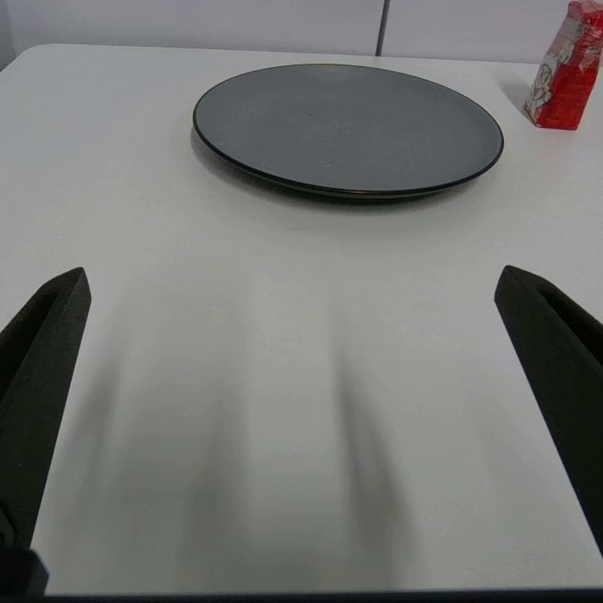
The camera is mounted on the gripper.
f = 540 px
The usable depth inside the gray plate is 12 millimeters.
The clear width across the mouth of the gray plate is 209 millimeters.
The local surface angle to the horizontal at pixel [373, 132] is 2 deg.
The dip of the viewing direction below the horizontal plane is 41 deg.
